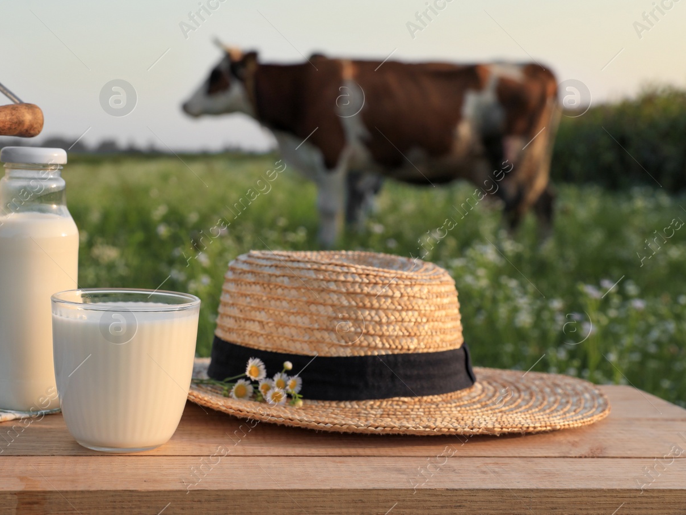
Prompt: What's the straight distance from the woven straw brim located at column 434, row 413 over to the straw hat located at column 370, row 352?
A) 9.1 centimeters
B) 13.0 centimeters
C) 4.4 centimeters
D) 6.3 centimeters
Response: D

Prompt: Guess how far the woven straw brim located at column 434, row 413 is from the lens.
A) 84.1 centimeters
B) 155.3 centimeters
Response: A

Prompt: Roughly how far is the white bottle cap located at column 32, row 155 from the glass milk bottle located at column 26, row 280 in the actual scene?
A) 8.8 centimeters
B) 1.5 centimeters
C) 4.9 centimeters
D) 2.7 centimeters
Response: A

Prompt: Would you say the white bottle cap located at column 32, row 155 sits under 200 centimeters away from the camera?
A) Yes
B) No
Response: A

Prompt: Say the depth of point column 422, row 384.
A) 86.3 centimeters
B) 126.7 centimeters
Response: A

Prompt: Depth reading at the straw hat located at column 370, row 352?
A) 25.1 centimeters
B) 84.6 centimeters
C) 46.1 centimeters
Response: B

